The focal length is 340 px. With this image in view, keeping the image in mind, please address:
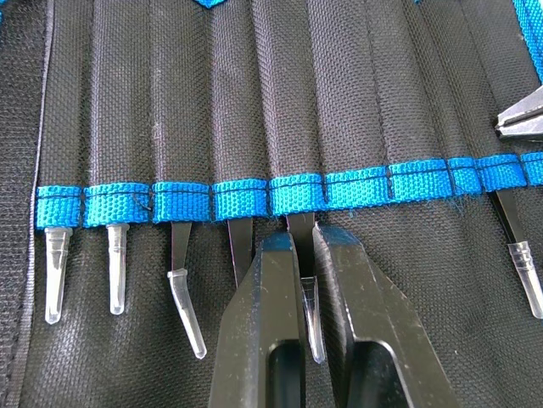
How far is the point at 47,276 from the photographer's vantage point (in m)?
0.090

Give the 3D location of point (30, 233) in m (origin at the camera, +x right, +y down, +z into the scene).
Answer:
(-0.068, 0.008, 0.093)

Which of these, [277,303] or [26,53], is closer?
[277,303]

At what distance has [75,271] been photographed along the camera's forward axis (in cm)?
9.3

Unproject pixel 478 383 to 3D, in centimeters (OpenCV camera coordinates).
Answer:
(6.0, 5.2, 9.6)

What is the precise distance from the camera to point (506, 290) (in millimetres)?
105

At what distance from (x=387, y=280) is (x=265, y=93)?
0.073 meters

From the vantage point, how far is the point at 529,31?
0.128m

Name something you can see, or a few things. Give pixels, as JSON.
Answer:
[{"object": "tweezer", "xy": [310, 327]}]

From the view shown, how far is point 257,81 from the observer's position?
11.5cm

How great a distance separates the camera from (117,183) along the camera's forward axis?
0.098 m

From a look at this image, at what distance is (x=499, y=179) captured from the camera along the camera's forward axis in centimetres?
9.7

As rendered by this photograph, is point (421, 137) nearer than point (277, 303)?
No

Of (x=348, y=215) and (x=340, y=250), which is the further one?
(x=348, y=215)

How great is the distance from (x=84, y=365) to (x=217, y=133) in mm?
75

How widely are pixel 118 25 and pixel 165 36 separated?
0.053 ft

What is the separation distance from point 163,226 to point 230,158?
0.029 metres

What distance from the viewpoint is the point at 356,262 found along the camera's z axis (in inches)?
2.93
